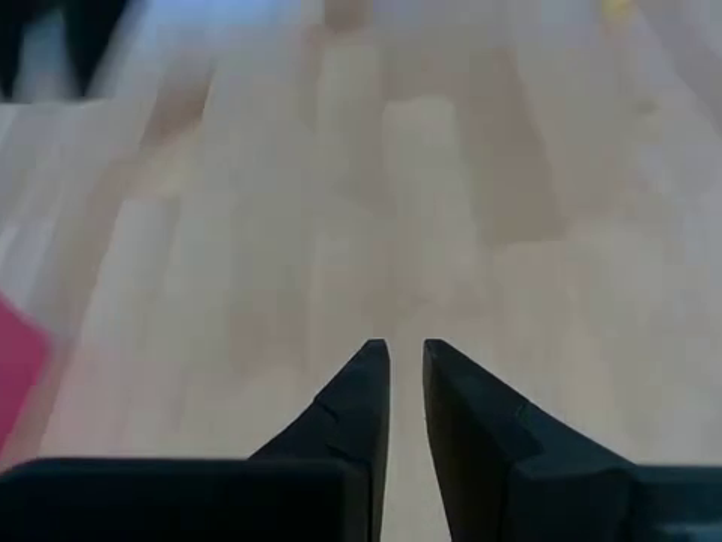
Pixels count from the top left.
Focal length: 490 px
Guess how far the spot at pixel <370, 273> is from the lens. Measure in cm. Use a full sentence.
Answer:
The distance from the camera to the spot at pixel <370, 273> is 28 cm.
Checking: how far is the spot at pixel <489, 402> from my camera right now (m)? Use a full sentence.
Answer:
The spot at pixel <489, 402> lies at roughly 0.07 m from the camera.
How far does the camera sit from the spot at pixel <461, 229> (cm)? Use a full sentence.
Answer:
The camera is separated from the spot at pixel <461, 229> by 29 cm.
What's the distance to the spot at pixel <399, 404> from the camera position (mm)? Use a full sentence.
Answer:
Looking through the camera, the spot at pixel <399, 404> is about 239 mm away.
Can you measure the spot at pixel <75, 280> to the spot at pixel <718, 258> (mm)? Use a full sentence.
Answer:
In the real scene, the spot at pixel <75, 280> and the spot at pixel <718, 258> are separated by 379 mm, point to point.
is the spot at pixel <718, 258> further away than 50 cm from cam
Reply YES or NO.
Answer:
NO.
